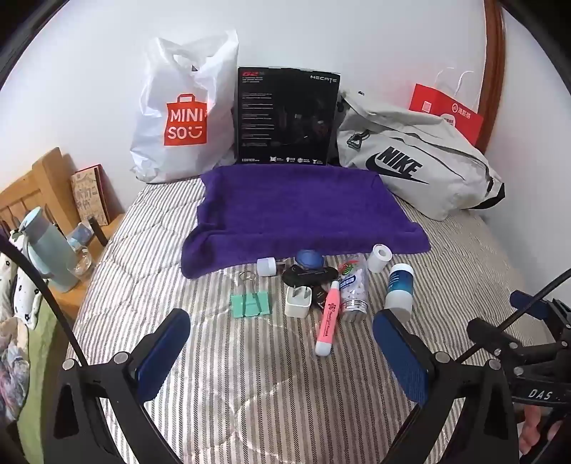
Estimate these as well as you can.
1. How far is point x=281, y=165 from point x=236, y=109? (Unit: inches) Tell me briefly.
I get 6.3 in.
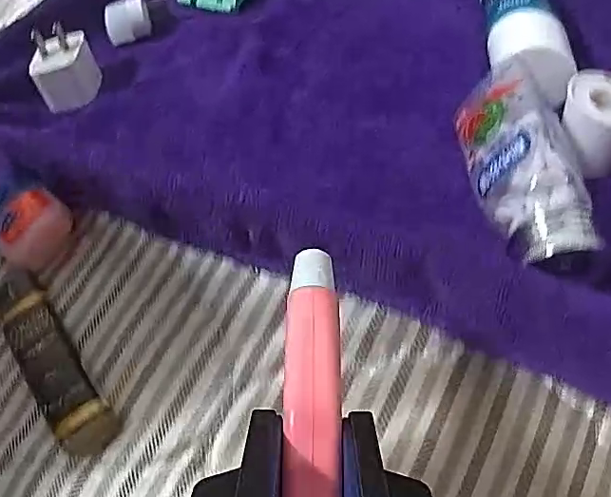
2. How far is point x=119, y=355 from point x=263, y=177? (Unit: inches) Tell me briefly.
I get 3.4 in.
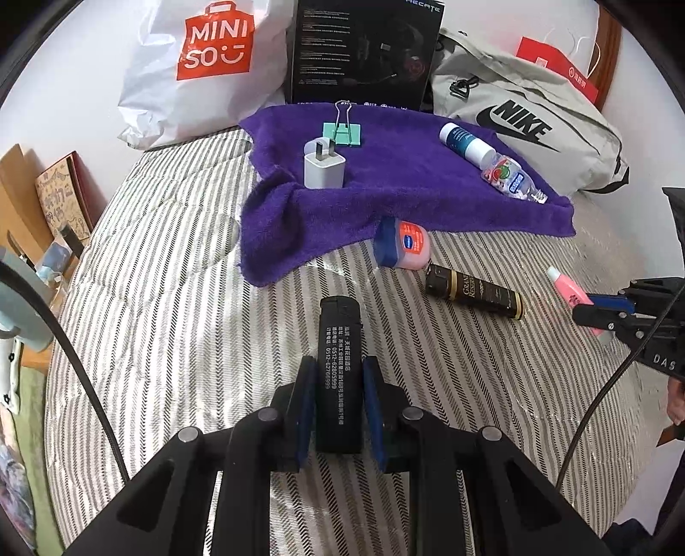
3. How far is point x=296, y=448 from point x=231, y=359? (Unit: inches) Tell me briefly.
I get 3.0 in.
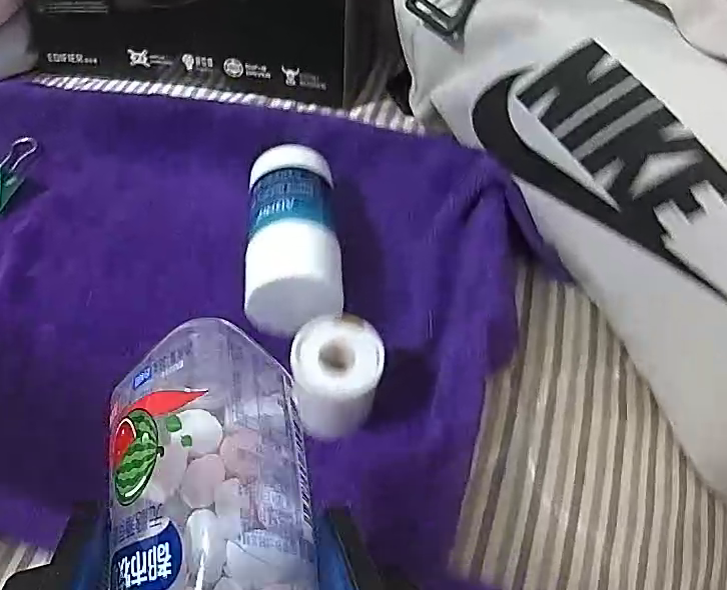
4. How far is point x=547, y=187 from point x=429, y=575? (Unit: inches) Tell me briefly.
I get 6.1 in.
